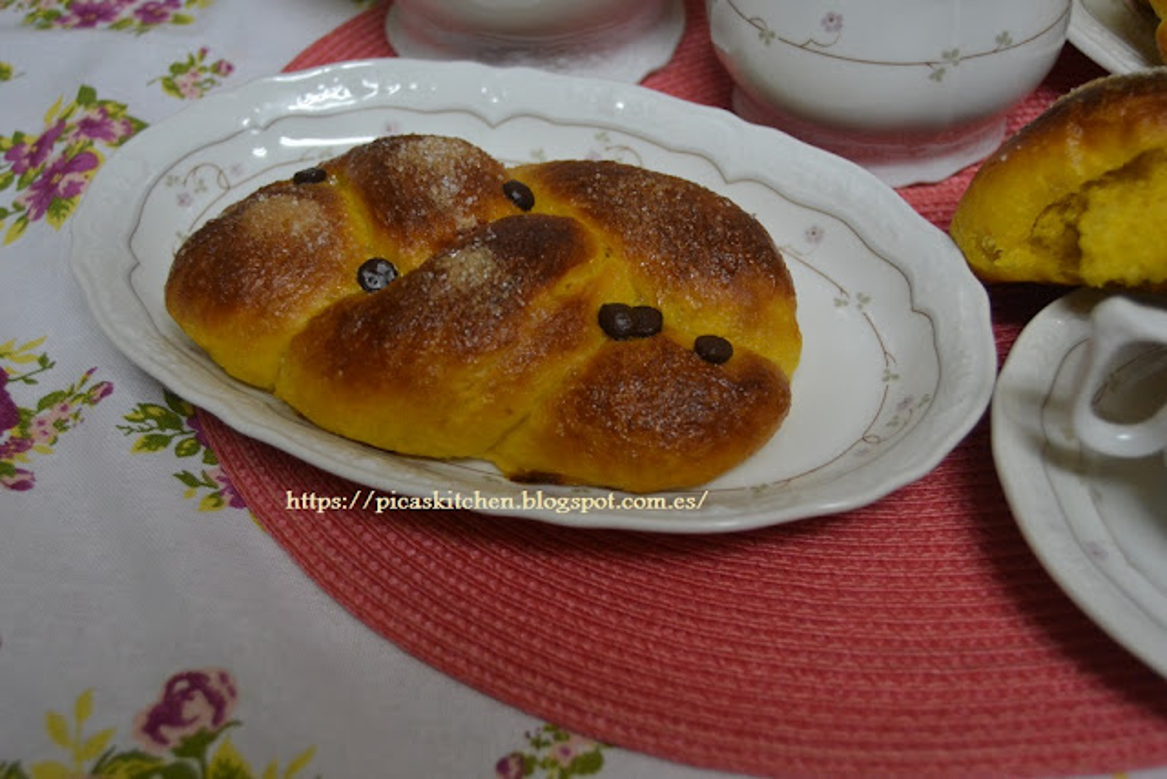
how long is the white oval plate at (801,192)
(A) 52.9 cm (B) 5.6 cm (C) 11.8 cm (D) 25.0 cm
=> D
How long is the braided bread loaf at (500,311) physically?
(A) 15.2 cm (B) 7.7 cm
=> A
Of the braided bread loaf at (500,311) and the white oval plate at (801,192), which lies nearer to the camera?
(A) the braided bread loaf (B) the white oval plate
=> A
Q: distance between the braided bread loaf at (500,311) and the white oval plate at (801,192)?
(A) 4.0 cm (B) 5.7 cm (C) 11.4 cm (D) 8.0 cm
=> C
